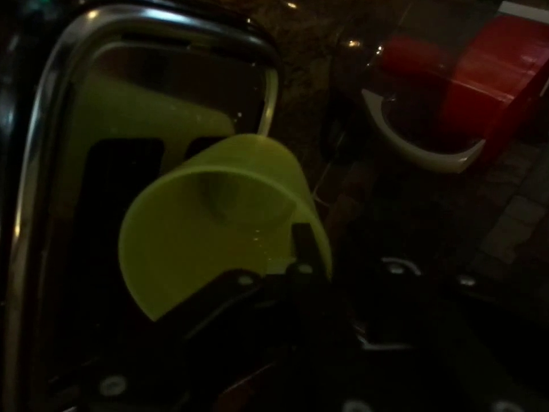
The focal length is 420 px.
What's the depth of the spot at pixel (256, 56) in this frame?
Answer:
19.2 centimetres
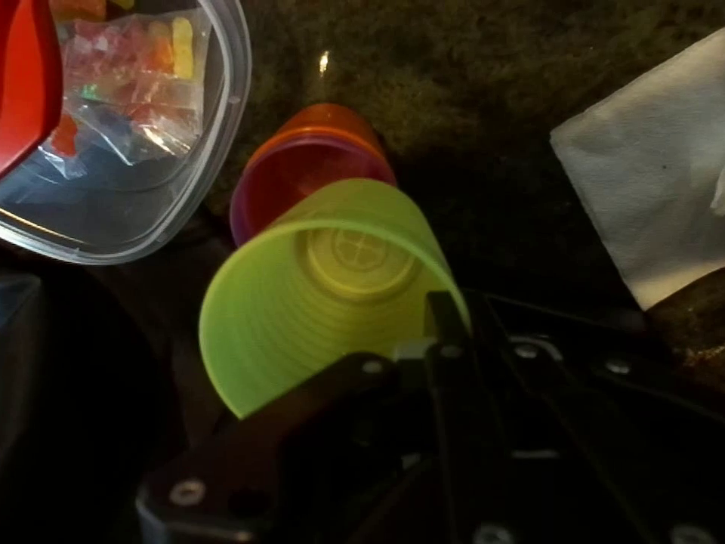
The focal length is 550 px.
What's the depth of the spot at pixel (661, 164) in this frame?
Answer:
33.5 centimetres
